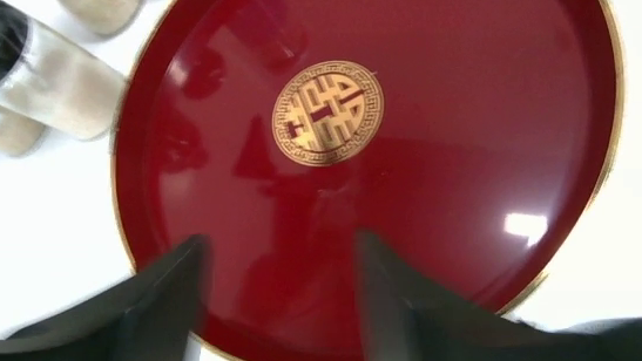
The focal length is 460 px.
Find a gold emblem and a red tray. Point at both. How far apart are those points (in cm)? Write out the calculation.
Gold emblem: pixel (330, 107), depth ≈ 28.3 cm
Red tray: pixel (392, 66), depth ≈ 27.4 cm
Difference across the image ≈ 4.3 cm
Depth difference = 28.3 - 27.4 = 0.9 cm
Straight-line distance = sqrt(difference across the image^2 + depth difference^2) = sqrt(4.3^2 + 0.9^2) = 4.4 cm
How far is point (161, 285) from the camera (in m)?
0.098
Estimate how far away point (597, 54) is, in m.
0.217
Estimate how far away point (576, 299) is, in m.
0.205
